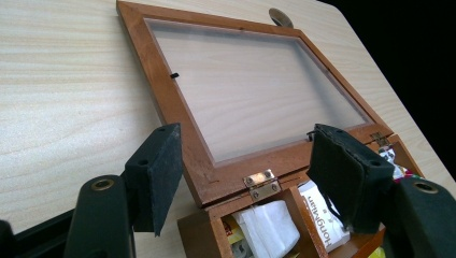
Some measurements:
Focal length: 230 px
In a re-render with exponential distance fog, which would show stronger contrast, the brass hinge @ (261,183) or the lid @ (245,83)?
the brass hinge
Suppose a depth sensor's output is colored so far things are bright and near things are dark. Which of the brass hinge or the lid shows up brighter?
the lid
